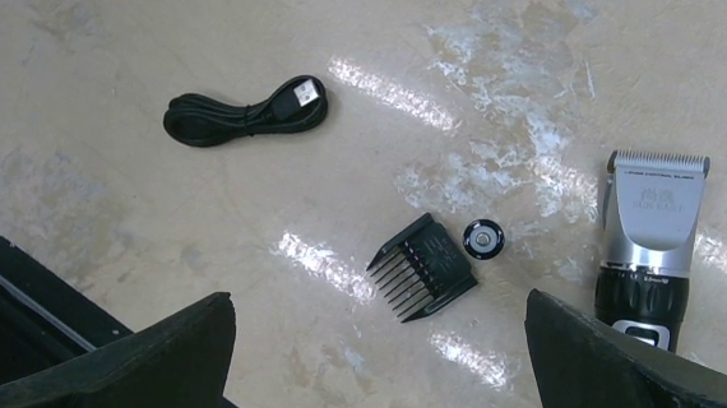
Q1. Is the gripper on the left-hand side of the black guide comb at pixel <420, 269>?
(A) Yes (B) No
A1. (A) Yes

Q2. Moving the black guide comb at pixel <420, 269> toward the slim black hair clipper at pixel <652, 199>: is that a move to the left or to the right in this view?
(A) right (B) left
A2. (A) right

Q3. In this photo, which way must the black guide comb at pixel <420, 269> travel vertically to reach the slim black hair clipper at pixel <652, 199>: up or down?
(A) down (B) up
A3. (B) up

